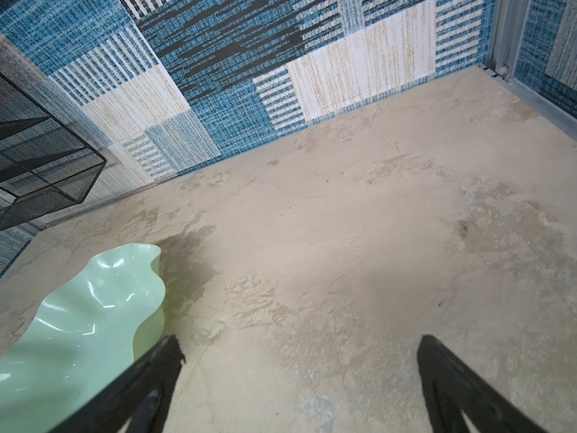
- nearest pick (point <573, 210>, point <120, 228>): point <573, 210>
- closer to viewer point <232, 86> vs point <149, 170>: point <232, 86>
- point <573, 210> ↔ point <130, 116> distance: 70.1 cm
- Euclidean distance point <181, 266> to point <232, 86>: 32.6 cm
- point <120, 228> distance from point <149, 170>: 15.3 cm
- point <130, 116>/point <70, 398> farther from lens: point <130, 116>
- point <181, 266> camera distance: 38.4 cm
